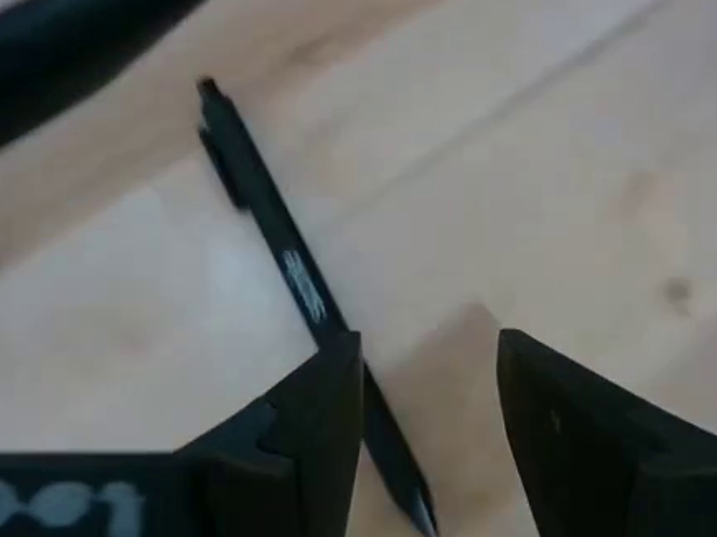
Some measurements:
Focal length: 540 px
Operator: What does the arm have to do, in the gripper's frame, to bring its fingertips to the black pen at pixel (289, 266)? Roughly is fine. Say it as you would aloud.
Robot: Four centimetres left; zero centimetres up; four centimetres forward
